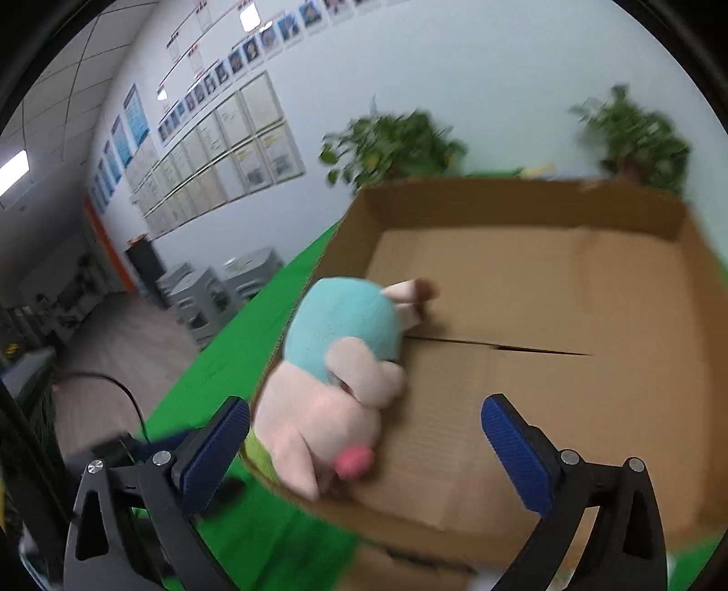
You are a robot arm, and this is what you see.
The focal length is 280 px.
The depth of the spot at pixel <584, 276> is 9.0 inches.
Subtracting the depth of the spot at pixel <572, 298> from that of the spot at pixel <466, 198> gives 2.6 inches.
The estimated depth of the spot at pixel <594, 339> from the camera is 7.6 inches.
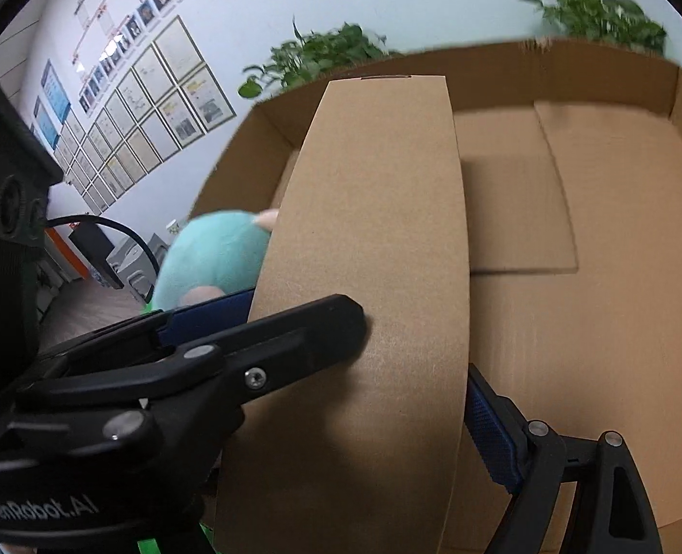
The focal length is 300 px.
The depth of the spot at pixel <341, 170> is 5.2 inches.
Subtracting the depth of the spot at pixel <449, 334> from that of the spot at pixel <362, 202> gives 1.2 inches.
The estimated depth of the spot at pixel <396, 227> from the camera is 4.5 inches.
